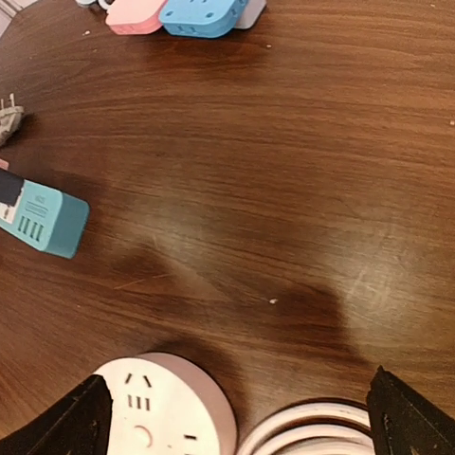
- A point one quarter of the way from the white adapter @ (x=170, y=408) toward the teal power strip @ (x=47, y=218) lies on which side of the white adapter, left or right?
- left
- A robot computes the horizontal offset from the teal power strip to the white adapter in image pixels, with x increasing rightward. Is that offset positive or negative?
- positive
